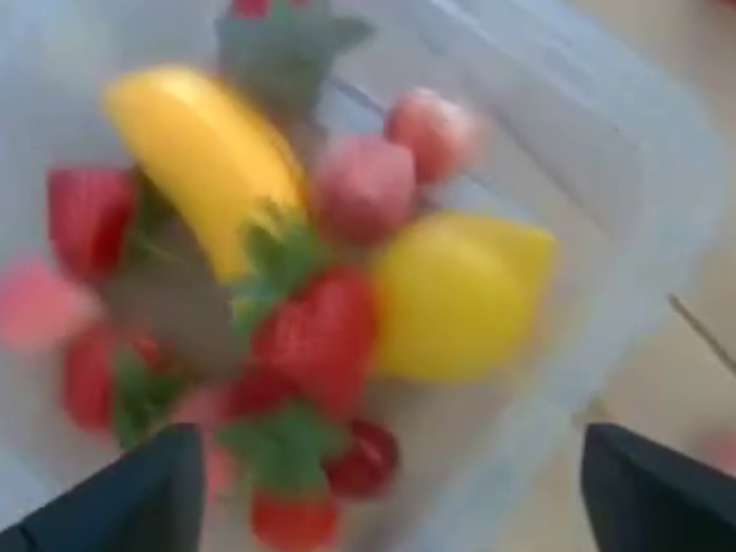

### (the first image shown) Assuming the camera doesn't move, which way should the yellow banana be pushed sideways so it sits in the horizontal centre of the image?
right

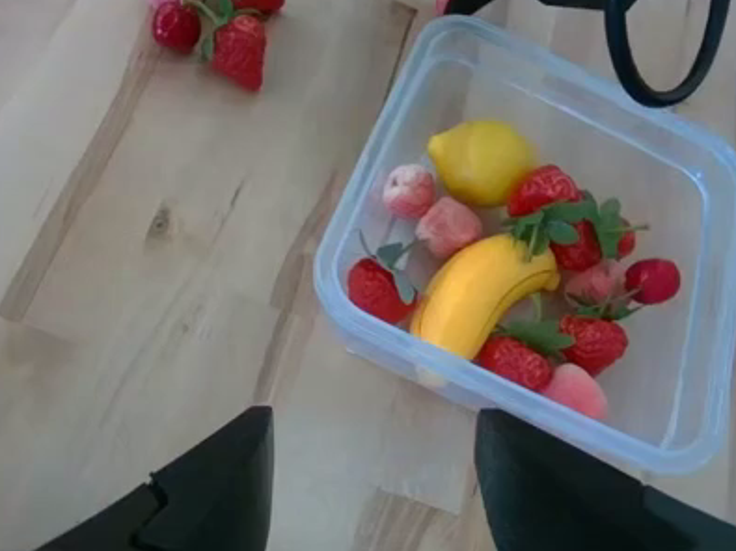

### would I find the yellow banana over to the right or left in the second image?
right

